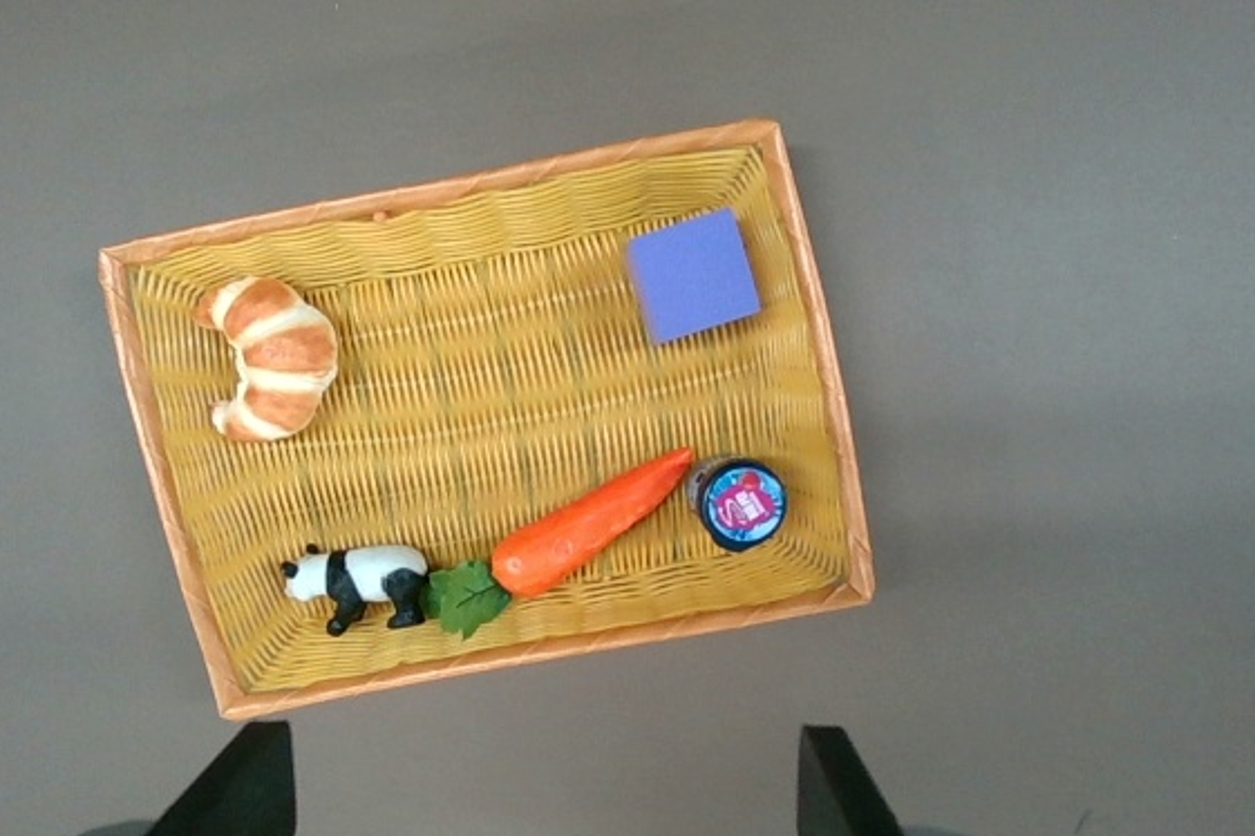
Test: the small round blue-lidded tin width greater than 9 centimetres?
no

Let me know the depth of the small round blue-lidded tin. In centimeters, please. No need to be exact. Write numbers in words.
forty-seven centimetres

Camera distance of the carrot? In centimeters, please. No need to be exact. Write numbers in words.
fifty-three centimetres

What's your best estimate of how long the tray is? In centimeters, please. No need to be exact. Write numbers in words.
forty centimetres

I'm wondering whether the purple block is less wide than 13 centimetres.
yes

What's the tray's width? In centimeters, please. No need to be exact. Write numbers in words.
twenty-eight centimetres

